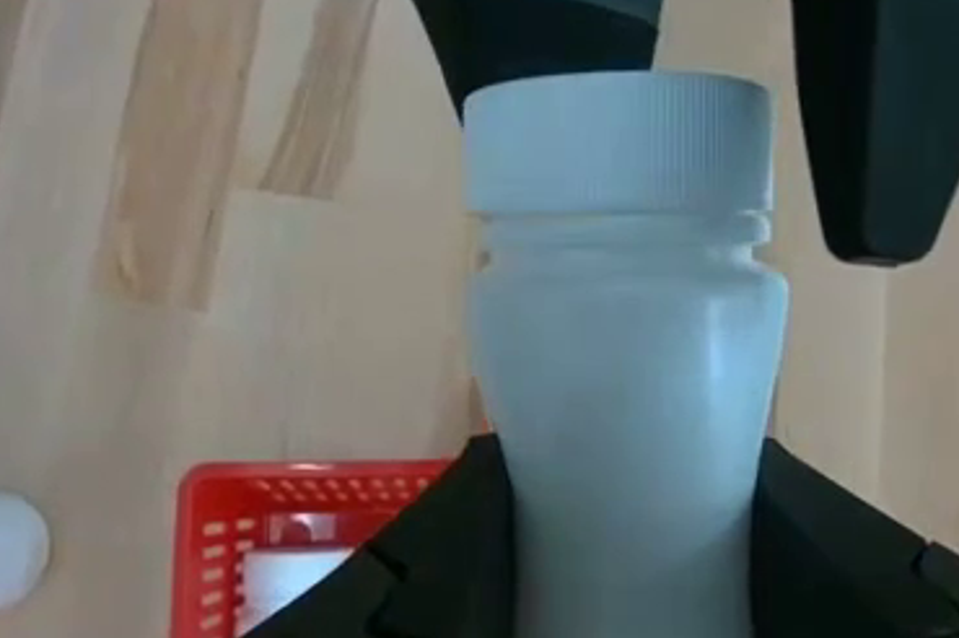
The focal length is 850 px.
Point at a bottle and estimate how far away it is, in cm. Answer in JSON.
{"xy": [631, 307], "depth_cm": 8.5}
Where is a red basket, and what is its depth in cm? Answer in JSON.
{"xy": [257, 504], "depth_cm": 26.5}
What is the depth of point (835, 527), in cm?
8.0
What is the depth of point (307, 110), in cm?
33.0
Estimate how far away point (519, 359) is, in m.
0.090
